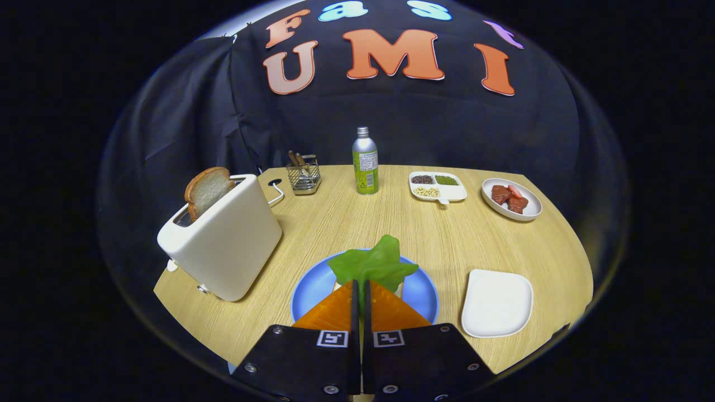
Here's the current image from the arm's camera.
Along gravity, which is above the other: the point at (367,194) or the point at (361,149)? The point at (361,149).
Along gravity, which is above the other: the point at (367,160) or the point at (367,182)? The point at (367,160).
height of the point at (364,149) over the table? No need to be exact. Around 15 cm.
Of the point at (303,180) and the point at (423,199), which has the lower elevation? The point at (423,199).
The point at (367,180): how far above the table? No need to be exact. Around 5 cm.
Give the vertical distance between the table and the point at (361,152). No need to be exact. Around 14 cm.
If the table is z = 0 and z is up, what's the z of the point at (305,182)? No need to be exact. Around 5 cm.
